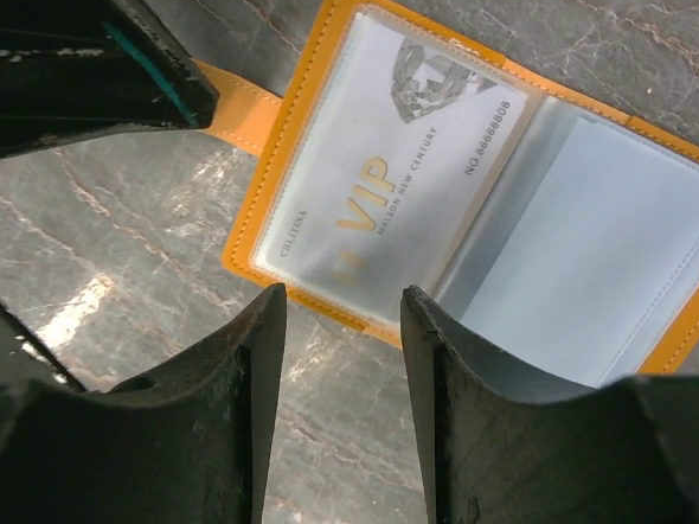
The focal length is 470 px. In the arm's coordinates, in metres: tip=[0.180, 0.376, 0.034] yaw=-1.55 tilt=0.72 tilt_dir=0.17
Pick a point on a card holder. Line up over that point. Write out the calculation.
Card holder: pixel (562, 224)
Spot straight below the gripper: (349, 279)
Offset right in the picture ~ 0.070 m
Offset up in the picture ~ 0.023 m
Picture right, in the arm's axes = (cos(yaw), sin(yaw)) = (cos(-1.55), sin(-1.55)) = (0.021, -1.000)
Picture up, in the arm's axes = (-sin(yaw), cos(yaw)) = (1.000, 0.021)
Move = offset right * picture right + offset up * picture up = 0.070 * (0.021, -1.000) + 0.023 * (1.000, 0.021) = (0.024, -0.070) m
Target = tip + move = (0.180, 0.376) + (0.024, -0.070) = (0.204, 0.306) m
Length of the move = sqrt(0.024**2 + (-0.070)**2) = 0.074 m
Already lined up (within 0.02 m)? 0.074 >= 0.02, so no
